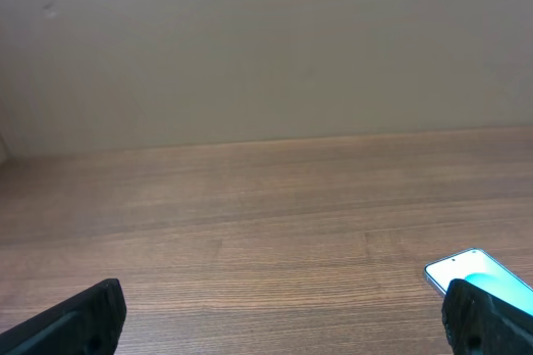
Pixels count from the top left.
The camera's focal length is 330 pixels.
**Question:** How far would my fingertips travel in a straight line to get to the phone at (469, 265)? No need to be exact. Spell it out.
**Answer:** Twenty-eight centimetres.

